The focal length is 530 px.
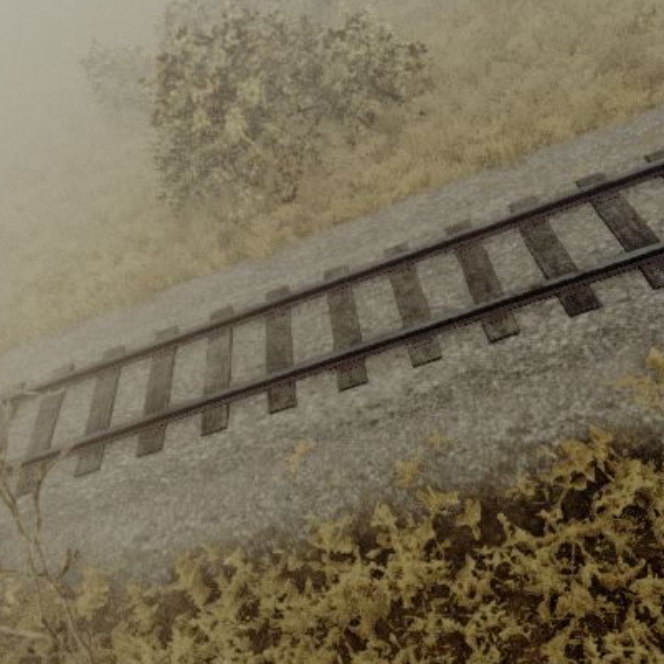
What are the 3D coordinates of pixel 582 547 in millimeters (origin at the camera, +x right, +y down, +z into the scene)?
(2525, 2181, 4944)

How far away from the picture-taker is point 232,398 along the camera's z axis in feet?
25.1

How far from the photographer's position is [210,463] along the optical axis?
722cm

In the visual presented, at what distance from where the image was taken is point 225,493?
271 inches

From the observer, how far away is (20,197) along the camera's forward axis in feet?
54.9

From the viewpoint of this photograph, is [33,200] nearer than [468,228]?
No

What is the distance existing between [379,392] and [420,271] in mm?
2196

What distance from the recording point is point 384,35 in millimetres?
11512

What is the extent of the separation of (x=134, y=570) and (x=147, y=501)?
0.91 m

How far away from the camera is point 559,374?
6154mm

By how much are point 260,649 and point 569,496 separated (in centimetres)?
396

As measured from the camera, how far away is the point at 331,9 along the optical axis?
1794cm

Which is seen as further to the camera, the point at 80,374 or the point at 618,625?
the point at 80,374

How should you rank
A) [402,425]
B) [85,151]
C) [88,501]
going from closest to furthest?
[402,425], [88,501], [85,151]

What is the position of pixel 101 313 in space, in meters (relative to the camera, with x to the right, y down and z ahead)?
(-4.66, -0.32, 11.37)

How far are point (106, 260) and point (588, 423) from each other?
10.4m

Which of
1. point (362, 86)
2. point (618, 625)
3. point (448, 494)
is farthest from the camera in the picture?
point (362, 86)

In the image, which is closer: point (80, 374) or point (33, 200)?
point (80, 374)

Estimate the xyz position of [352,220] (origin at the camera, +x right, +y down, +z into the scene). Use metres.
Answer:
(0.42, -2.00, 9.97)

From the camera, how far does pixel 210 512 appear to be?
677 cm

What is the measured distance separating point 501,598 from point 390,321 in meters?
3.90

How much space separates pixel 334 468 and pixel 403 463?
105 cm

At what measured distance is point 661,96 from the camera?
29.9ft
